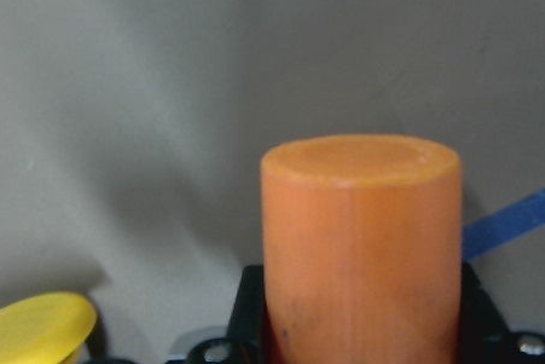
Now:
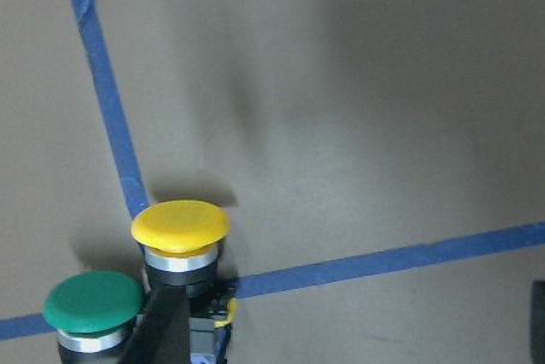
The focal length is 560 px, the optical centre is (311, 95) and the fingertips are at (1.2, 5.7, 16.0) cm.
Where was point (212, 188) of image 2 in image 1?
[68, 270]
